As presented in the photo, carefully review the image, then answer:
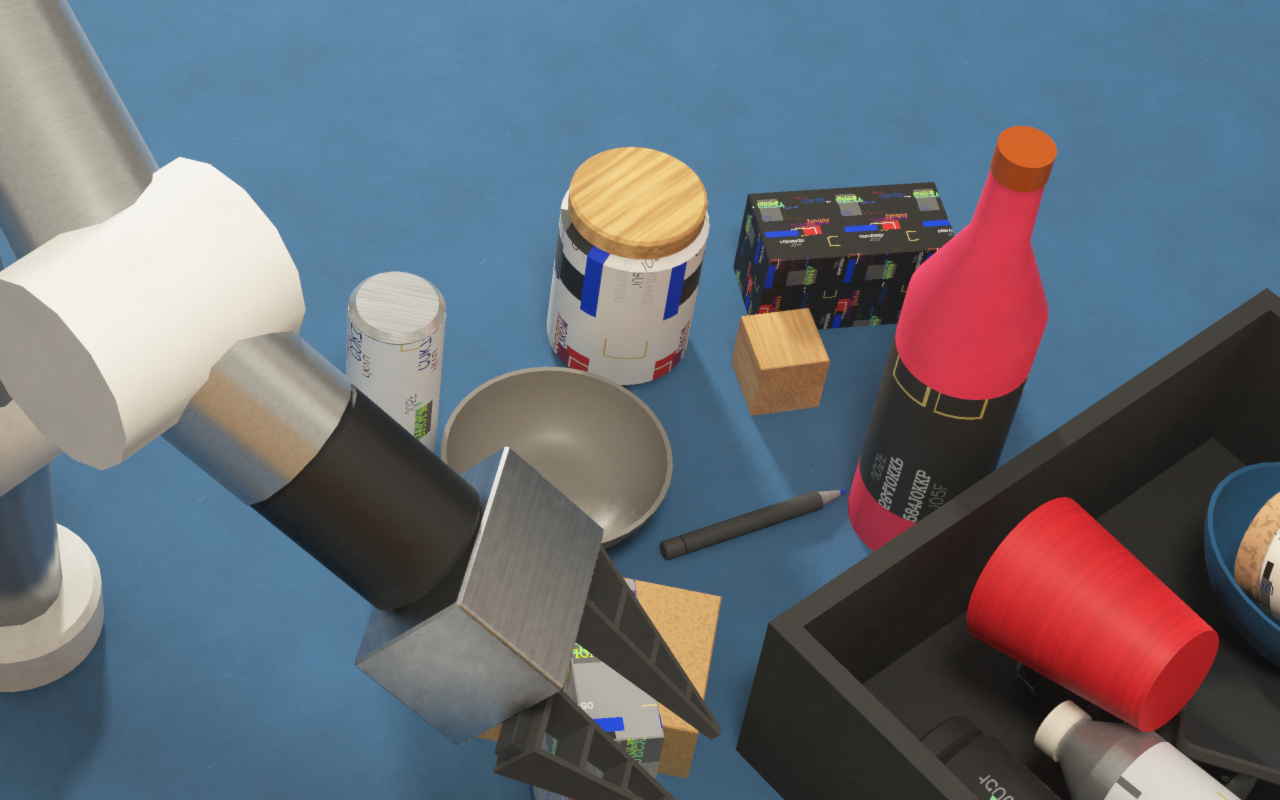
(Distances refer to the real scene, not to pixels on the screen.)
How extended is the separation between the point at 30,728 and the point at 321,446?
544 mm

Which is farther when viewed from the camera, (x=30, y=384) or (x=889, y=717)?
(x=889, y=717)

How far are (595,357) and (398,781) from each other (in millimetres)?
302

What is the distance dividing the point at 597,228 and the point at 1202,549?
15.98 inches

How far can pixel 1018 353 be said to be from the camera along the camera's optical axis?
4.326ft

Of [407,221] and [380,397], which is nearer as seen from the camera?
[380,397]

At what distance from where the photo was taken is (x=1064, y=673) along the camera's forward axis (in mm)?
1278

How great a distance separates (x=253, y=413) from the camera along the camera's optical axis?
2.731 feet

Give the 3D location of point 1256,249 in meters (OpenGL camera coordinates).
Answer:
(0.407, 0.099, -1.655)

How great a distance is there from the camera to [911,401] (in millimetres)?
1358

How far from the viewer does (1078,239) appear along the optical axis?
5.388 feet

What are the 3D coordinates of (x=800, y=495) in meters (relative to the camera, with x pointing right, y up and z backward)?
(0.094, -0.056, -1.465)

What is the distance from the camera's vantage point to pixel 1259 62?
5.835 ft

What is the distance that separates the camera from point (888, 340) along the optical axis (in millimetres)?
1566

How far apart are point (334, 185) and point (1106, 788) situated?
0.64 m

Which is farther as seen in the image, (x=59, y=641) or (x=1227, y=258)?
(x=1227, y=258)

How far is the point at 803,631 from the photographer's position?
1.27 metres
